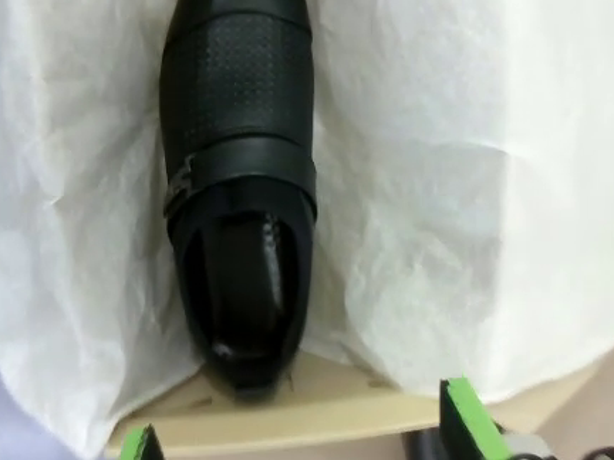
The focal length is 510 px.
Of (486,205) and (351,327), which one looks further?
(351,327)

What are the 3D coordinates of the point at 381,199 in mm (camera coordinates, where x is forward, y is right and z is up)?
(271, 40, 16)

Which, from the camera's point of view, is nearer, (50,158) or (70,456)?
(50,158)

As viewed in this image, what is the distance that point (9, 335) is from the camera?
0.220 meters

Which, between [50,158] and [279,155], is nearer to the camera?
[50,158]

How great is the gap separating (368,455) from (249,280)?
23.6cm

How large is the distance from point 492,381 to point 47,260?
0.229 m

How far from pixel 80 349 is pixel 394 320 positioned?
0.163 meters

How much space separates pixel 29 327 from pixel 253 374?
0.121m

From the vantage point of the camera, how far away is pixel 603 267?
0.961 feet

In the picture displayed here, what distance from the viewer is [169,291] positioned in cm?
27.8

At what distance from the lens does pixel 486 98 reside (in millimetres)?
223

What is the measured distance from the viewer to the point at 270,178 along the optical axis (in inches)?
9.32

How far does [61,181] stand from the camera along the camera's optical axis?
0.650 ft

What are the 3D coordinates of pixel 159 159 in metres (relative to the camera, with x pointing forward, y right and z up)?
(0.281, -0.083, 0.041)

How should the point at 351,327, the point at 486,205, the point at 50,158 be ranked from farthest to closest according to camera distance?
1. the point at 351,327
2. the point at 486,205
3. the point at 50,158

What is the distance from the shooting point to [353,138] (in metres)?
0.280

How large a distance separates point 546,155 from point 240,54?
0.530ft

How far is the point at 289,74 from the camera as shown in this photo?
25.1 centimetres

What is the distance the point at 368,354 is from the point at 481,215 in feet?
0.337

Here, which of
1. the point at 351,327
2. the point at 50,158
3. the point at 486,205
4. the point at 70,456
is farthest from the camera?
the point at 70,456

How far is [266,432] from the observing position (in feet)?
0.832

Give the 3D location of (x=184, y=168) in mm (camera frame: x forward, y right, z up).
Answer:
(243, -59, 31)
